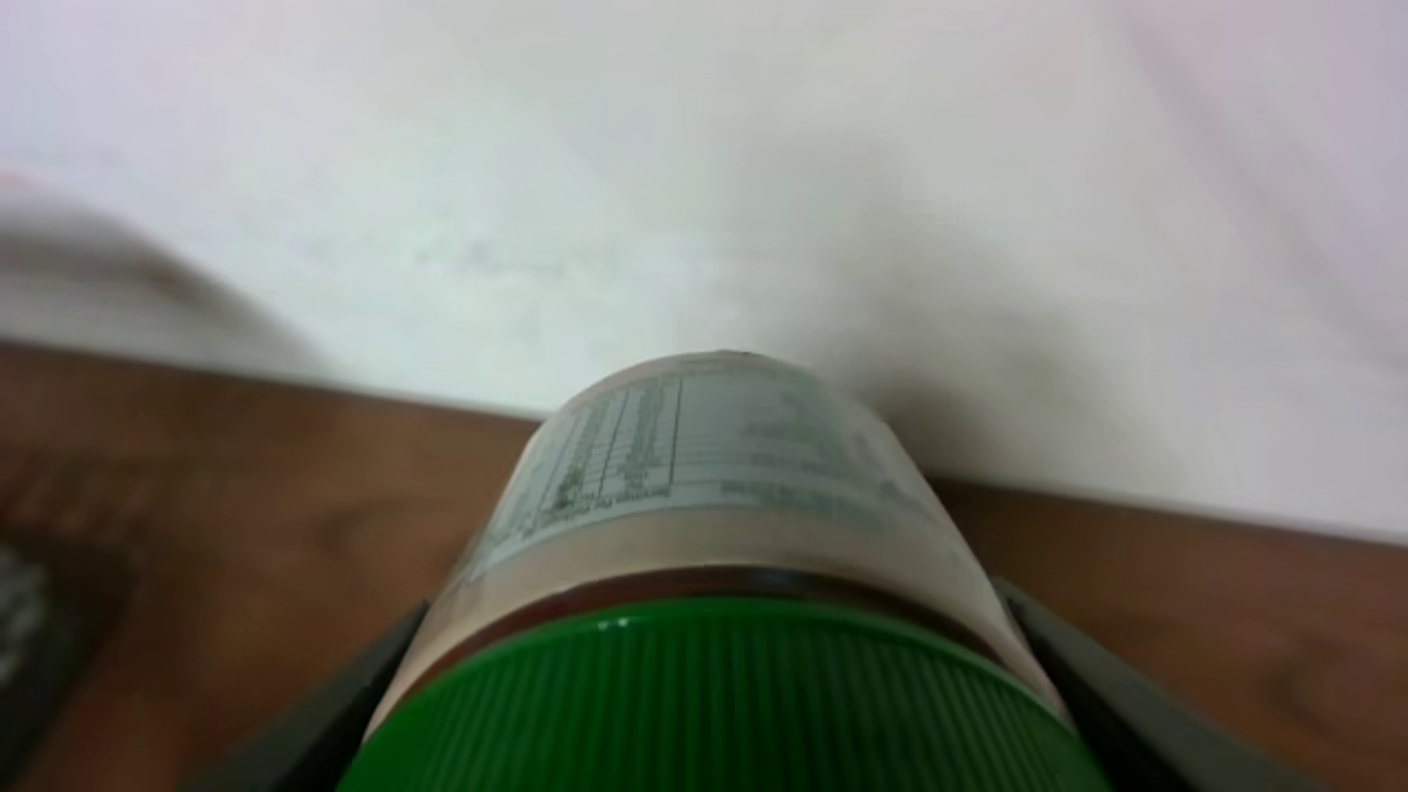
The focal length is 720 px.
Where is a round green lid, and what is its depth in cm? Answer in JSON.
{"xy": [676, 694], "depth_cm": 4.9}
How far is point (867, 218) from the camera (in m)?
0.295
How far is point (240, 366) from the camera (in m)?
0.519
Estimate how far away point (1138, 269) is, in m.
0.287
